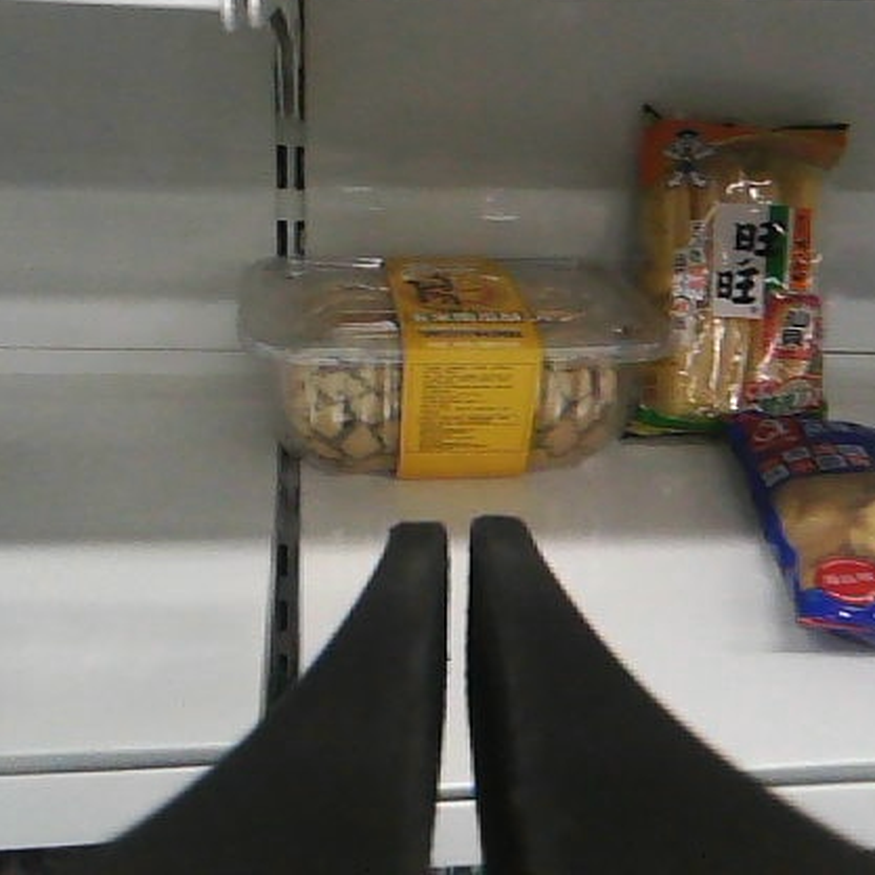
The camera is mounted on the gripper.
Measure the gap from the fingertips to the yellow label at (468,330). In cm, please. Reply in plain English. The gap from the gripper tips to the yellow label at (468,330) is around 43.3 cm.
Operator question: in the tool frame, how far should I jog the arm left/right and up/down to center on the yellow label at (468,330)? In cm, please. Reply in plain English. To center the yellow label at (468,330) on the tool axis, the gripper moves 1.3 cm right and 12.4 cm down.
